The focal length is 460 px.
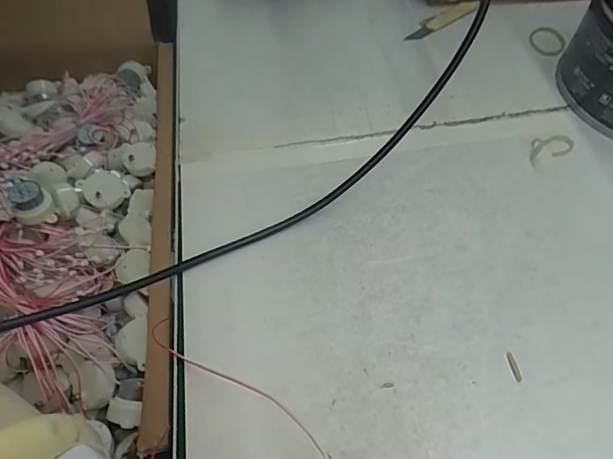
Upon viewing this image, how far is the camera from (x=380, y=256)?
0.26 meters

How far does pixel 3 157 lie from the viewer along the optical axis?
0.40m

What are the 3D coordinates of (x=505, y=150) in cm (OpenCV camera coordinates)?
(12.9, -5.1, 30.0)

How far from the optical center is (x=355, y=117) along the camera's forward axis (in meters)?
0.32

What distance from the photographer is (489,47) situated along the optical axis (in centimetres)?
35.6

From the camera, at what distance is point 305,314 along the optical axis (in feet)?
0.80

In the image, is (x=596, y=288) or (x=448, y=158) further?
(x=448, y=158)

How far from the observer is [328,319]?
0.24 m

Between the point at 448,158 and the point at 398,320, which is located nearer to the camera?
the point at 398,320

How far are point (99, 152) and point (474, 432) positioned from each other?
1.262ft

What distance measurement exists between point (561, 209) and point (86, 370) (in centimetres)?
32.8

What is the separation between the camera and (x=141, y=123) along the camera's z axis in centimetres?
47.4

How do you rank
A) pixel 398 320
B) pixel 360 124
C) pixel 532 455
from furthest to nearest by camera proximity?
1. pixel 360 124
2. pixel 398 320
3. pixel 532 455

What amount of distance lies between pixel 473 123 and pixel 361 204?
10.5 cm

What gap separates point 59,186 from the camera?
39.0 centimetres

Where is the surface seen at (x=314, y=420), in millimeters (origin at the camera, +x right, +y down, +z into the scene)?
(4, 88, 213)

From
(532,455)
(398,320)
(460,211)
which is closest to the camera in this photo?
(532,455)

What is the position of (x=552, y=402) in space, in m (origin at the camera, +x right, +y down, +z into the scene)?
(0.115, 0.081, 0.215)

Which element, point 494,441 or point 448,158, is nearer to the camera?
point 494,441

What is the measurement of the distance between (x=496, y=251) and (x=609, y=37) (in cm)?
15.4

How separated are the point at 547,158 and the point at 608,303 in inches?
3.94

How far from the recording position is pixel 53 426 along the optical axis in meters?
0.22
